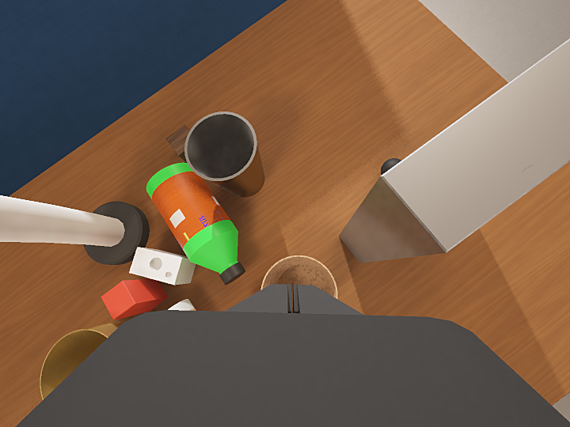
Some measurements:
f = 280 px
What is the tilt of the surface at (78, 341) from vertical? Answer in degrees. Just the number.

3

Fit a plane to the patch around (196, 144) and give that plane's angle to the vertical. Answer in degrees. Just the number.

6

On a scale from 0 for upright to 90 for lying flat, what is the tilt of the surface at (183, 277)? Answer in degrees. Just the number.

0

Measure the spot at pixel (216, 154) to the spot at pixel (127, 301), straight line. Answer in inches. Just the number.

7.9

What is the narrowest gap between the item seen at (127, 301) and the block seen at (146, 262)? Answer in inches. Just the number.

0.2

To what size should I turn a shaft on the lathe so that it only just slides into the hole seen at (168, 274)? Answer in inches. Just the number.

0.3

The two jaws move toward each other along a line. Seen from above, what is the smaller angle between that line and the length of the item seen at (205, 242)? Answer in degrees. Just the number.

53

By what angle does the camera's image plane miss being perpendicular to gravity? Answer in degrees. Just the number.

12

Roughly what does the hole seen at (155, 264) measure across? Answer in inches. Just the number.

0.7

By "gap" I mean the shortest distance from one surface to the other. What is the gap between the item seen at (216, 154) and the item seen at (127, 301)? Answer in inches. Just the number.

6.0

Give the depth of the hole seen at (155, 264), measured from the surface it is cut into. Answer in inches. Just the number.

0.3

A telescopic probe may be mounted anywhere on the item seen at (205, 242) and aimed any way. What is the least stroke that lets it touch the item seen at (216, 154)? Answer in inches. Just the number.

0.6

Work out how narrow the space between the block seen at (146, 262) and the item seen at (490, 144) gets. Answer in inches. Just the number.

7.8

